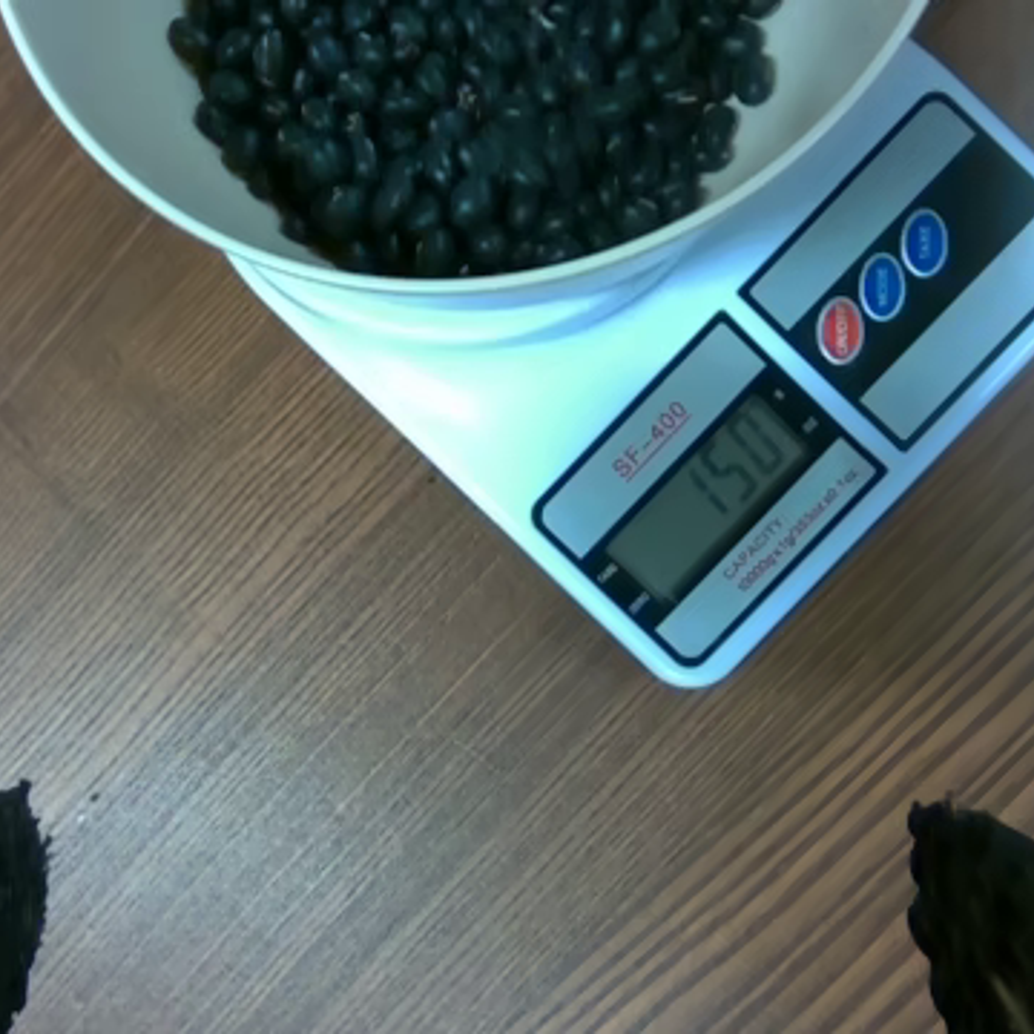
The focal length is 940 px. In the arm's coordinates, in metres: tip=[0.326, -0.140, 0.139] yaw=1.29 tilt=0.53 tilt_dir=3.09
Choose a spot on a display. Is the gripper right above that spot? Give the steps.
Display: at (742, 463)
Spot straight below the gripper: (573, 683)
Error right in the image ≈ 0.041 m
Error up in the image ≈ 0.055 m
Image right, in the arm's axes = (cos(yaw), sin(yaw)) = (cos(1.29), sin(1.29)) = (0.277, 0.961)
Image up, in the arm's axes = (-sin(yaw), cos(yaw)) = (-0.961, 0.277)
Move = error right × image right + error up × image up = 0.041 × (0.277, 0.961) + 0.055 × (-0.961, 0.277) = (-0.041, 0.055) m
Goal = tip + move = (0.326, -0.140) + (-0.041, 0.055) = (0.285, -0.085) m
Length of the move = √((-0.041)² + 0.055²) = 0.069 m
Lined up (within 0.02 m)? 0.069 ≥ 0.02, so no
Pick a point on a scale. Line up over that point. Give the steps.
Scale: at (685, 443)
Spot straight below the gripper: (573, 683)
Error right in the image ≈ 0.027 m
Error up in the image ≈ 0.060 m
Image right, in the arm's axes = (cos(yaw), sin(yaw)) = (cos(1.29), sin(1.29)) = (0.277, 0.961)
Image up, in the arm's axes = (-sin(yaw), cos(yaw)) = (-0.961, 0.277)
Move = error right × image right + error up × image up = 0.027 × (0.277, 0.961) + 0.060 × (-0.961, 0.277) = (-0.050, 0.043) m
Goal = tip + move = (0.326, -0.140) + (-0.050, 0.043) = (0.276, -0.097) m
Length of the move = √((-0.050)² + 0.043²) = 0.066 m
Already lined up (within 0.02 m)? 0.066 ≥ 0.02, so no
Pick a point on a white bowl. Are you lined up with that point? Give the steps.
White bowl: at (116, 84)
Spot straight below the gripper: (573, 683)
Error right in the image ≈ -0.083 m
Error up in the image ≈ 0.122 m
Image right, in the arm's axes = (cos(yaw), sin(yaw)) = (cos(1.29), sin(1.29)) = (0.277, 0.961)
Image up, in the arm's axes = (-sin(yaw), cos(yaw)) = (-0.961, 0.277)
Move = error right × image right + error up × image up = -0.083 × (0.277, 0.961) + 0.122 × (-0.961, 0.277) = (-0.140, -0.046) m
Goal = tip + move = (0.326, -0.140) + (-0.140, -0.046) = (0.186, -0.186) m
Length of the move = √((-0.140)² + (-0.046)²) = 0.147 m
Lined up (within 0.02 m)? 0.147 ≥ 0.02, so no
